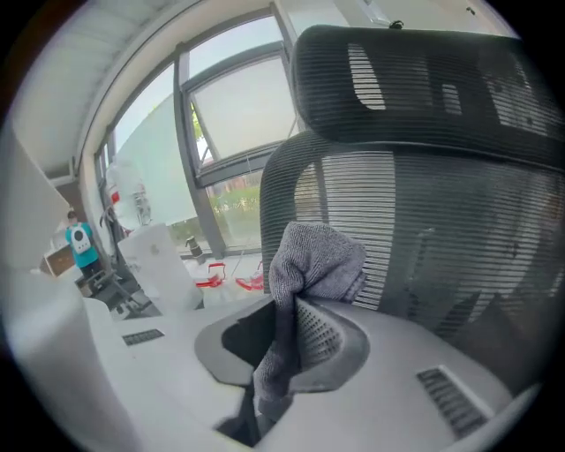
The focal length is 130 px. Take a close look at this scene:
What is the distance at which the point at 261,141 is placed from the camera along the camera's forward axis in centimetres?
89.8

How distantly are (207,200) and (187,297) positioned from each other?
80.0 centimetres

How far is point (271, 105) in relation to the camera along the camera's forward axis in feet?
2.560

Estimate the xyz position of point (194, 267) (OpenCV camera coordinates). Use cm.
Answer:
(-88.3, 38.5, 111.6)

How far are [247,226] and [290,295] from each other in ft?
3.568

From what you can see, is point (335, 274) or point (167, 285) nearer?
point (335, 274)

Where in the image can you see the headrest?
(415, 79)

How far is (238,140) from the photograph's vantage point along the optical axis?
0.902 metres

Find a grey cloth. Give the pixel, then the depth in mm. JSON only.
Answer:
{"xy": [304, 274], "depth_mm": 97}

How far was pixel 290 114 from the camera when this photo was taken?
0.800m

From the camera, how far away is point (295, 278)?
0.095 meters

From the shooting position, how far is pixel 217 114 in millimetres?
818

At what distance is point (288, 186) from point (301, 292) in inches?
4.66

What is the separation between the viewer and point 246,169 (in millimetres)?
879

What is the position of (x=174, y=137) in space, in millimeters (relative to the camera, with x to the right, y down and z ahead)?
(-966, -776, 823)

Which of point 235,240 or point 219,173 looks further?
point 235,240

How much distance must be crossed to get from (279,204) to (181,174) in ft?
4.185

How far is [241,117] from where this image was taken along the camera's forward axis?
2.715ft

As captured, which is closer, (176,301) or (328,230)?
(328,230)
